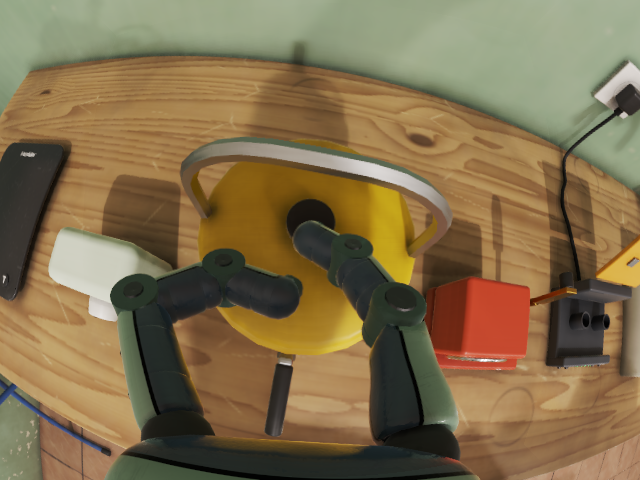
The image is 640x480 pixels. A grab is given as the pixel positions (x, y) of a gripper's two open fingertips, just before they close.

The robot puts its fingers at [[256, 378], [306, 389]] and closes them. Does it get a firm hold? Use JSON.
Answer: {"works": true}

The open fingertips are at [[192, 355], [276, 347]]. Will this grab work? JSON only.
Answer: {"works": false, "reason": "finger_hits_object"}

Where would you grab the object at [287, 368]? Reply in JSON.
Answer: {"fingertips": [[257, 383], [304, 392]]}

